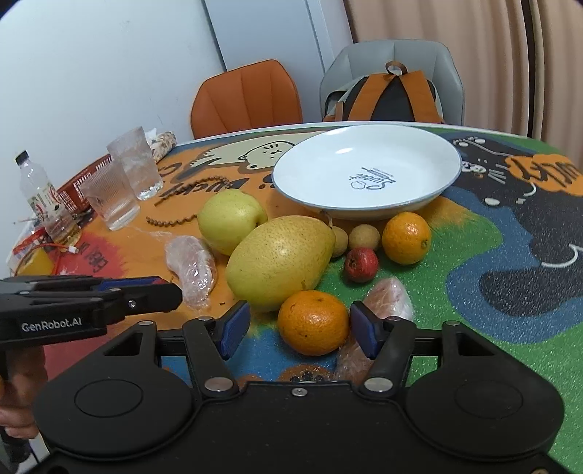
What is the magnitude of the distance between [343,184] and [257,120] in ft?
3.04

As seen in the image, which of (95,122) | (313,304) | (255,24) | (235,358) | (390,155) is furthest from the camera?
(255,24)

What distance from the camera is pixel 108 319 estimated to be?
106 millimetres

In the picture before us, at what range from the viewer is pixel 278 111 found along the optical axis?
40.36 inches

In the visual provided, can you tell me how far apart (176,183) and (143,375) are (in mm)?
471

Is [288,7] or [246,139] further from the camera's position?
[288,7]

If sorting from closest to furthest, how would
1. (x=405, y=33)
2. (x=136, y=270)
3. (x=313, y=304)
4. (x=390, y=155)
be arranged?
(x=313, y=304) → (x=136, y=270) → (x=390, y=155) → (x=405, y=33)

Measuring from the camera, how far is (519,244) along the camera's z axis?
0.18 meters

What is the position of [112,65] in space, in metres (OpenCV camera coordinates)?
(-0.668, -0.626, 0.645)

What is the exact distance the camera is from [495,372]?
51 millimetres

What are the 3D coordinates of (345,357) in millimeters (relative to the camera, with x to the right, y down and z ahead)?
(26, 67, 144)

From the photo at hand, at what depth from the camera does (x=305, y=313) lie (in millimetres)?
152

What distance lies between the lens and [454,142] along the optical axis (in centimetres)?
34.9

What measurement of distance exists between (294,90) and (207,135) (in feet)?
1.37

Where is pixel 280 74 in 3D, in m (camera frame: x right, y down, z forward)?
(-0.075, -0.673, 0.953)

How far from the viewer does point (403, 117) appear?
61.4cm

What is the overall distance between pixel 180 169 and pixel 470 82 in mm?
1426

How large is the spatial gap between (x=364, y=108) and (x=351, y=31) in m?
0.91

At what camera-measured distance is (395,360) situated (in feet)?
0.22

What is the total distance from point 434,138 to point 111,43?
42.38 inches

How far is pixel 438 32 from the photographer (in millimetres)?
931

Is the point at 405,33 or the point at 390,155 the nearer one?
the point at 390,155

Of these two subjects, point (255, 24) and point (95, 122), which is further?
point (255, 24)
